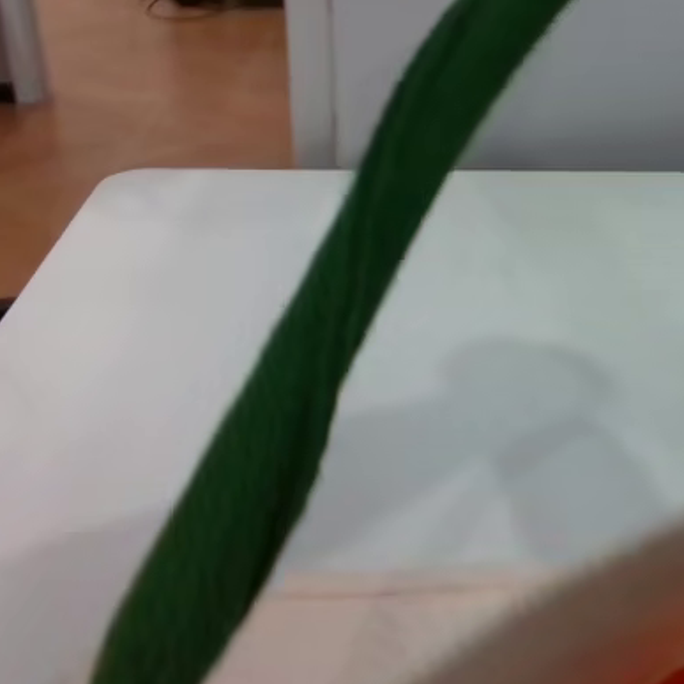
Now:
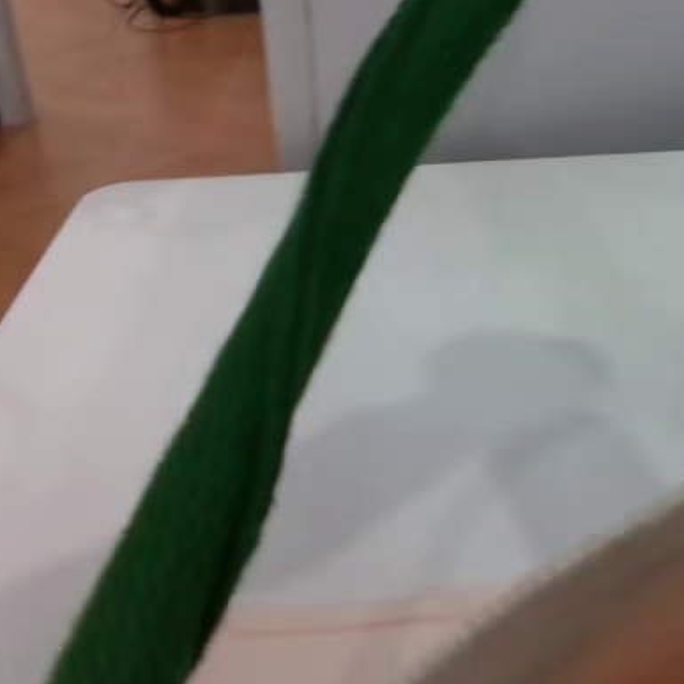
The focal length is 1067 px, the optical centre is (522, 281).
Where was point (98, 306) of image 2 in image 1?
[116, 290]
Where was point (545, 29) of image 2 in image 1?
[566, 46]
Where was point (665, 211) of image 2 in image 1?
[673, 231]
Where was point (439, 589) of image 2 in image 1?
[437, 583]
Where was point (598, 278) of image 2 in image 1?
[604, 292]
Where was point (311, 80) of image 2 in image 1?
[335, 82]
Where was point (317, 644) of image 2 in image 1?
[317, 628]
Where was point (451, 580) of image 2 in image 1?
[449, 576]
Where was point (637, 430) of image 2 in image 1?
[635, 442]
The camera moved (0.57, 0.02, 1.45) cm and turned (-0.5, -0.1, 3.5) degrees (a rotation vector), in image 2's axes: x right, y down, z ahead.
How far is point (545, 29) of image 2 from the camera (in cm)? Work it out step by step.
Same point in image 1: (566, 46)
Lens distortion: small
Corrected for the turn = (566, 46) rotated by (0.5, 0.1, -3.5) degrees = (553, 34)
Parallax in x = 553 − 545 = 8 px, too small to triangulate
Depth ≈ 70.0 cm
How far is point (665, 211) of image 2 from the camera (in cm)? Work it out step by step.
Same point in image 1: (673, 231)
Lens distortion: small
Corrected for the turn = (673, 231) rotated by (0.5, 0.1, -3.5) degrees = (671, 212)
Parallax in x = 671 − 665 = 6 px, too small to triangulate
Depth ≈ 63.3 cm
